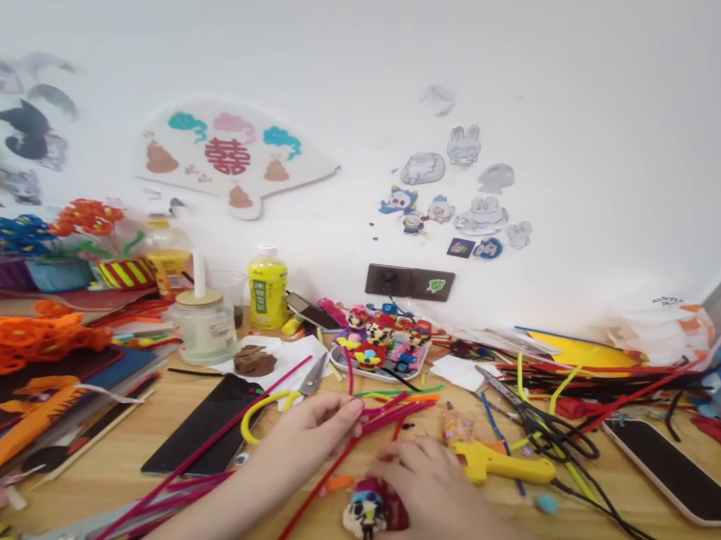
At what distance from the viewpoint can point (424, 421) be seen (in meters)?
0.369

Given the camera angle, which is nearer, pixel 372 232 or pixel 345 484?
pixel 345 484

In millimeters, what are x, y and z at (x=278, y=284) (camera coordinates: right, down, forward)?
(-137, 36, 551)

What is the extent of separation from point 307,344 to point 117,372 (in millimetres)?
240

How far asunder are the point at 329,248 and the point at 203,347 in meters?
0.296

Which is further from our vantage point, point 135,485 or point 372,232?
point 372,232

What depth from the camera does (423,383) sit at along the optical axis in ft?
1.456

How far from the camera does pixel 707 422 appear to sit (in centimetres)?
37.5

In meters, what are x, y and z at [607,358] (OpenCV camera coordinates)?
(0.497, 0.234, 0.541)

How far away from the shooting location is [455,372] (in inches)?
18.41

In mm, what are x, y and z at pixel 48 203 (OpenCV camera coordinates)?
(-531, -148, 624)

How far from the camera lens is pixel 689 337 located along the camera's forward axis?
476mm

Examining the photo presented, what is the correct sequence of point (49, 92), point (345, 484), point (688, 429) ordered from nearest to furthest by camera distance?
point (345, 484), point (688, 429), point (49, 92)

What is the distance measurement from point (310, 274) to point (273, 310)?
0.118 m

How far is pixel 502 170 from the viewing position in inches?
19.63

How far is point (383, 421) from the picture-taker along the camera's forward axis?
368mm

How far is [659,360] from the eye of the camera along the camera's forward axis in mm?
465

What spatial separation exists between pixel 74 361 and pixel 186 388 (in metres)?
0.143

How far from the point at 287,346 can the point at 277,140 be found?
0.431 m

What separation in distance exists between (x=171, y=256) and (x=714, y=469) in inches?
35.75

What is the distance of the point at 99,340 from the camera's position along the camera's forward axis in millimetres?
449

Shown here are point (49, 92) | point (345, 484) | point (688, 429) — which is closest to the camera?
point (345, 484)
